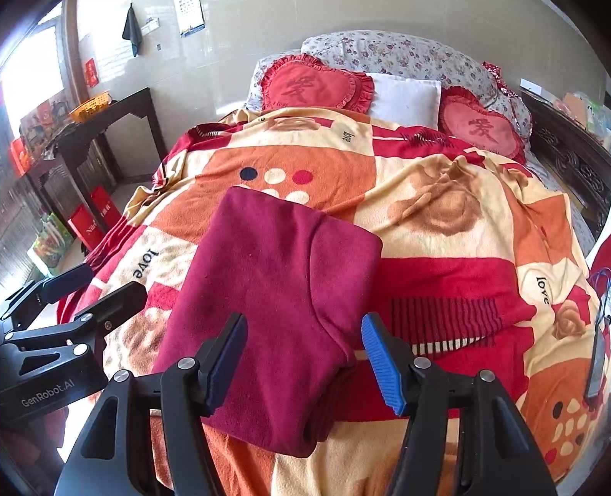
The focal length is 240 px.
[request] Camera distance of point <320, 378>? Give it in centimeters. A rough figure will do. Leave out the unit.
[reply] 15
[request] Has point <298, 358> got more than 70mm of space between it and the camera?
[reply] Yep.
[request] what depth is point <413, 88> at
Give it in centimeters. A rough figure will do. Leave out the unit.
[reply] 66
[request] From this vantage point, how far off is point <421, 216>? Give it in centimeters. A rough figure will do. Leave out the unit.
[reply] 31
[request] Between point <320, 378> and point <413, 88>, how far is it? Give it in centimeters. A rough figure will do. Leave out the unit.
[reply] 94
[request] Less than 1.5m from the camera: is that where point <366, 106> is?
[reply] Yep.
